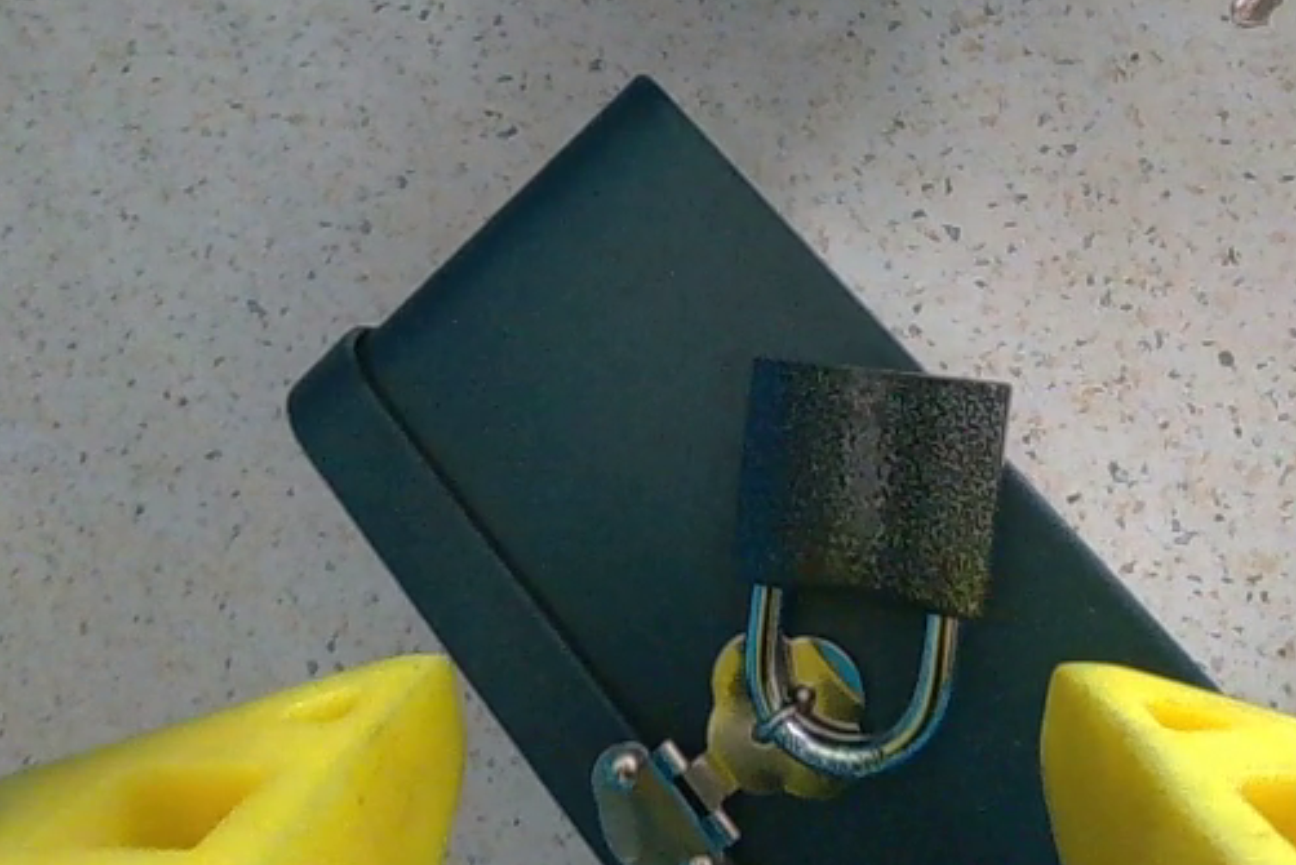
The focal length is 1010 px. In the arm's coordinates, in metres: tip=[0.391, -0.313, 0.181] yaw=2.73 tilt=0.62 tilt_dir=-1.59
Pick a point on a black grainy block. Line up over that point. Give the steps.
Black grainy block: at (871, 468)
Spot straight below the gripper: (825, 647)
Error right in the picture ≈ 0.007 m
Error up in the picture ≈ 0.023 m
Picture right, in the arm's axes = (cos(yaw), sin(yaw)) = (cos(2.73), sin(2.73)) = (-0.916, 0.400)
Picture up, in the arm's axes = (-sin(yaw), cos(yaw)) = (-0.400, -0.916)
Move = error right * picture right + error up * picture up = 0.007 * (-0.916, 0.400) + 0.023 * (-0.400, -0.916) = (-0.016, -0.018) m
Goal = tip + move = (0.391, -0.313) + (-0.016, -0.018) = (0.375, -0.331) m
Distance to move = sqrt((-0.016)^2 + (-0.018)^2) = 0.024 m
Lined up before the move (within 0.02 m)? 0.024 >= 0.02, so no
